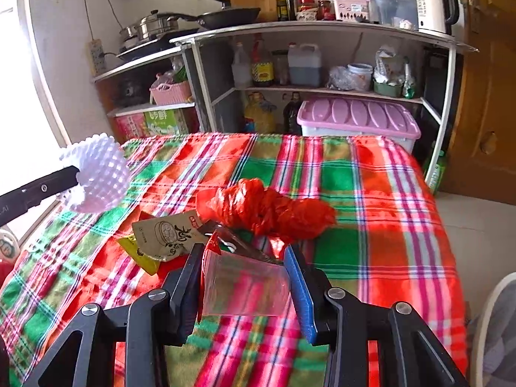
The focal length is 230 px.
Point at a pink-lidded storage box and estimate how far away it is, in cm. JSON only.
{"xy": [355, 117], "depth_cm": 85.4}
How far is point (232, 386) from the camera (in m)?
0.125
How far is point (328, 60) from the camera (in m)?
0.997
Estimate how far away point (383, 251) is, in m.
0.189
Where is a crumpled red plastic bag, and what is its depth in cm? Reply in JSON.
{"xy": [268, 207], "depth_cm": 20.8}
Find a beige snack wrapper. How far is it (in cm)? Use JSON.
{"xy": [167, 237], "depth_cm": 22.8}
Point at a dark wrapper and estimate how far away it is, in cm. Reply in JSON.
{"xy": [234, 241], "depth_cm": 22.2}
